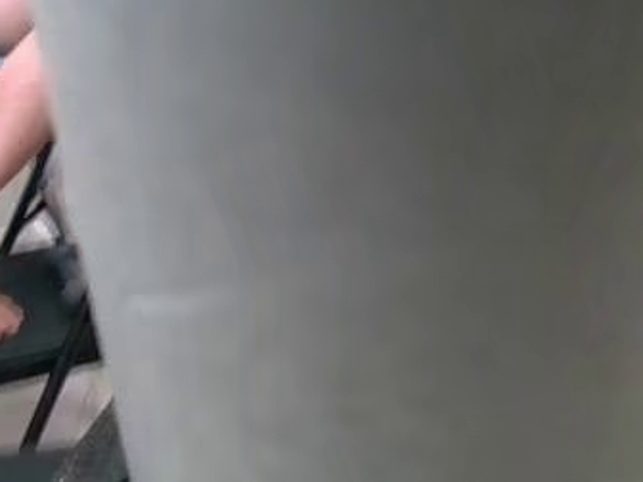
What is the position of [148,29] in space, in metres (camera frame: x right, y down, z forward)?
(-0.011, -0.013, 0.048)

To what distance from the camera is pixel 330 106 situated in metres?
0.047

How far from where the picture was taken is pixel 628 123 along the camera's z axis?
1.80 inches

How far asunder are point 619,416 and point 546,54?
2.6cm

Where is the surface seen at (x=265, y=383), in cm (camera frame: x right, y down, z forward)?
(-0.4, 1.0, 5.6)

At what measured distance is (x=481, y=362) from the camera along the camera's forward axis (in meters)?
0.052

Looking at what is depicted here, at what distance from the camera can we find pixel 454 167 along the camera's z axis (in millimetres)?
47

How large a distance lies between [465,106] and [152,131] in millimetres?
21

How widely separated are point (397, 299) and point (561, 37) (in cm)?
1.9

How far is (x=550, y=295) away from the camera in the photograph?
1.97 inches

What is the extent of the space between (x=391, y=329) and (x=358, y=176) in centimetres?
1.1

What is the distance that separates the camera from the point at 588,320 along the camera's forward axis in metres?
0.051

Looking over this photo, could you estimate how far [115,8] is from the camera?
0.160ft

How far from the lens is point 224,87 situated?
0.048 m

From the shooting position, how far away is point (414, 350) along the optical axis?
52 millimetres

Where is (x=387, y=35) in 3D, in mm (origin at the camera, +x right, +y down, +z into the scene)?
(4, -12, 44)
